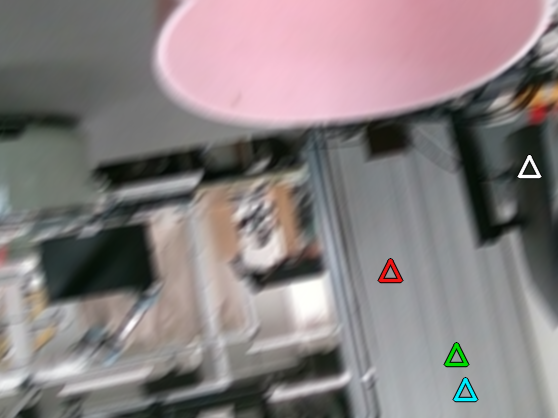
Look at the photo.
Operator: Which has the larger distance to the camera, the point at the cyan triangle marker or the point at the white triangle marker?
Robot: point at the cyan triangle marker
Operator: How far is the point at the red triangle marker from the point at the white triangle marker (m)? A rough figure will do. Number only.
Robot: 1.8
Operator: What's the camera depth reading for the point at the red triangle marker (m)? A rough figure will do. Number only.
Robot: 2.8
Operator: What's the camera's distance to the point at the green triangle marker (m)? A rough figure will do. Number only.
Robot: 2.8
